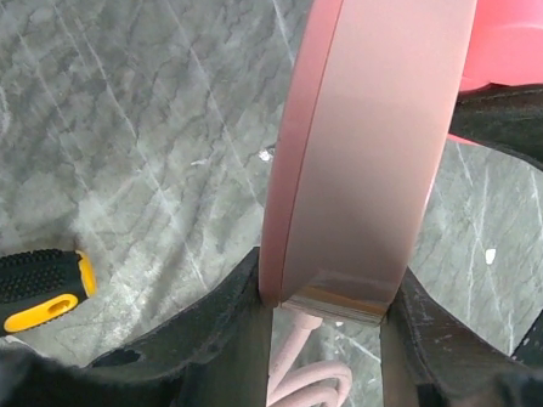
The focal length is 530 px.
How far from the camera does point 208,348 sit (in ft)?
0.274

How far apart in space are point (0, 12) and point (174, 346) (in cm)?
15.3

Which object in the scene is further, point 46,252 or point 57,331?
point 57,331

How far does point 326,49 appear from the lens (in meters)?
0.085

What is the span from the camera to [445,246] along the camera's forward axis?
0.287 metres

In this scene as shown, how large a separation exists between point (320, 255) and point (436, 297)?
0.714ft

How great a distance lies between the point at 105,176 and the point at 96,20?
57mm

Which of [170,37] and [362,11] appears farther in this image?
[170,37]

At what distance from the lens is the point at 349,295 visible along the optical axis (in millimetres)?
102

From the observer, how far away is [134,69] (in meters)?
0.206

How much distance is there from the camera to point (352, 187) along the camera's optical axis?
89 mm

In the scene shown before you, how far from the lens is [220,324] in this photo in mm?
93

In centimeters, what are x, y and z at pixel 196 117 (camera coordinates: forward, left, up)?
(21.9, 2.9, 3.5)

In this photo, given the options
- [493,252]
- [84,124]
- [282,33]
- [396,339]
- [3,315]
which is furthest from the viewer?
[493,252]

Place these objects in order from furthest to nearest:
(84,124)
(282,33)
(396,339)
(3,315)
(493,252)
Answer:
(493,252), (282,33), (84,124), (3,315), (396,339)

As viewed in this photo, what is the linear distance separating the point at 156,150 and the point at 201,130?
0.064 feet

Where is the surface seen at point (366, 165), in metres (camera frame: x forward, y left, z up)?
(0.087, -0.016, 0.006)

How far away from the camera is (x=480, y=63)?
0.118m

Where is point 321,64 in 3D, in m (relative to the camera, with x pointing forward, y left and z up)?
(0.085, -0.008, 0.023)

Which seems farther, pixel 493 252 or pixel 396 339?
pixel 493 252

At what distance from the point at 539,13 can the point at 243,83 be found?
13.9 centimetres

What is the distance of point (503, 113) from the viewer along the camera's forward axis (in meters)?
0.126

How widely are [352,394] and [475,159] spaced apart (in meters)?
0.147
